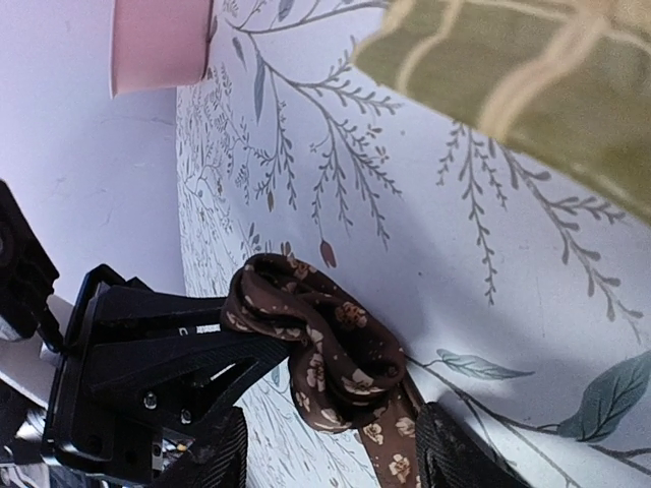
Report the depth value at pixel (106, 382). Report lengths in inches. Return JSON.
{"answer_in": 4}

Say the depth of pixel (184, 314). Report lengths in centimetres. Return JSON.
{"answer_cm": 12}

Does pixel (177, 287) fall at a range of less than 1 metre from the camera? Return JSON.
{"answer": true}

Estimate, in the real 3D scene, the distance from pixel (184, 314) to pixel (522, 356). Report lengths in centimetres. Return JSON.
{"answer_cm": 11}

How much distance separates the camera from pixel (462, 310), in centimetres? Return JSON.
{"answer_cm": 8}

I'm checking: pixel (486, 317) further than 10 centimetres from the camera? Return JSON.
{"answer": false}

